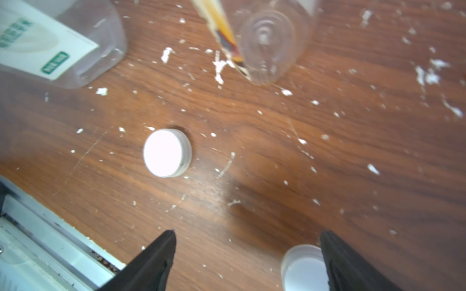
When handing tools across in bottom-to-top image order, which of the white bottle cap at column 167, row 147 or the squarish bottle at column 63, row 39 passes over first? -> The white bottle cap
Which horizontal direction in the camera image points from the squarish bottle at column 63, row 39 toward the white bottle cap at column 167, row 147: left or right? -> Right
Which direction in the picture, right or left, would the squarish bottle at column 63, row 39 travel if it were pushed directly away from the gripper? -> Left
